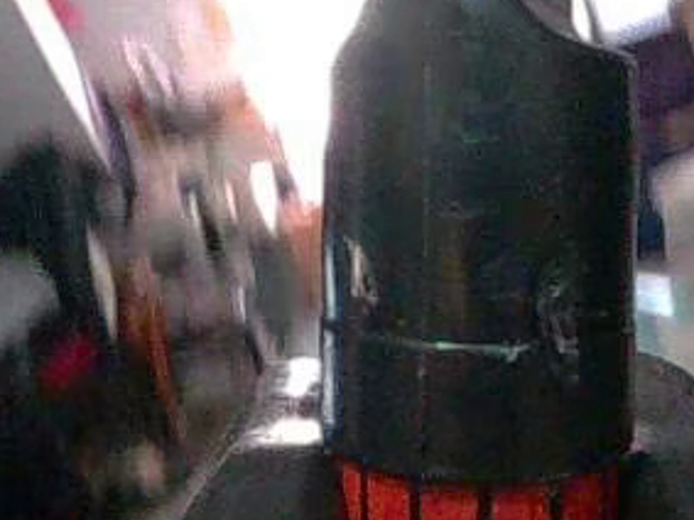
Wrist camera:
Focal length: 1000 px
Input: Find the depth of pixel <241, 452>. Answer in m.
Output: Roughly 0.072 meters.
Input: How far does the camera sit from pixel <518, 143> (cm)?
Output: Estimated at 6.6 centimeters.
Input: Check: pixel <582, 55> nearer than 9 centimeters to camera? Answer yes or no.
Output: yes
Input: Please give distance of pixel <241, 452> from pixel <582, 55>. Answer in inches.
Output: 1.4 inches
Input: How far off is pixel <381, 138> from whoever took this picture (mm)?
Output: The depth is 69 millimeters.
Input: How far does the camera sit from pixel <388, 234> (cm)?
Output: The depth is 6.9 centimeters.
